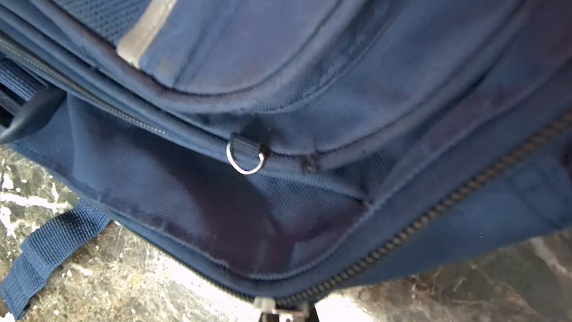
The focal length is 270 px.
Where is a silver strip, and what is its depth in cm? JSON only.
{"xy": [136, 42], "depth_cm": 8.5}
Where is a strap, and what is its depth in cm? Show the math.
Position in the image: (74, 227)
Endpoints: (28, 236), (59, 265)
Apparent span = sqrt((59 - 28)^2 + (265 - 236)^2) = 42 px
True span: about 2.4 cm
Depth = focal length * true span / apparent span = 270 * 2.4 / 42 = 15.4 cm
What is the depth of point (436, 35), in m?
0.07
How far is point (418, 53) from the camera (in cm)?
7.4
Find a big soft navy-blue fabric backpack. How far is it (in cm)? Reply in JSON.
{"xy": [343, 98], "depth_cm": 8.0}
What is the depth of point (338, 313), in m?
0.12
